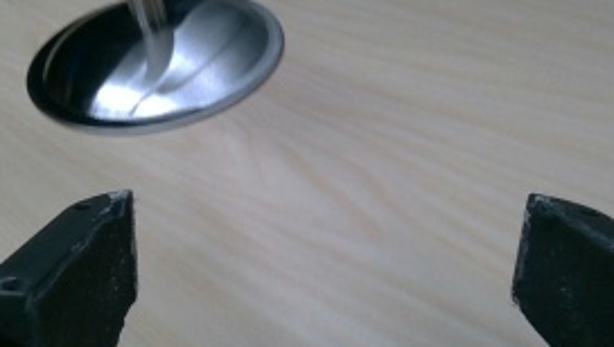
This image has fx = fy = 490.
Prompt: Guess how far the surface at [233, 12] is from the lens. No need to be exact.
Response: 303 millimetres

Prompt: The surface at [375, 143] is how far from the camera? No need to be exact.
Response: 224 millimetres

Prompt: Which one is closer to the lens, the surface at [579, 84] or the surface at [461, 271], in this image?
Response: the surface at [461, 271]

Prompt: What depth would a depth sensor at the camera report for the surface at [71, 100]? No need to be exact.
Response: 250 millimetres

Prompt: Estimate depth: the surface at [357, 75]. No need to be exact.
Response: 260 millimetres

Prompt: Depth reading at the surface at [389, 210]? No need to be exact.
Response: 196 millimetres

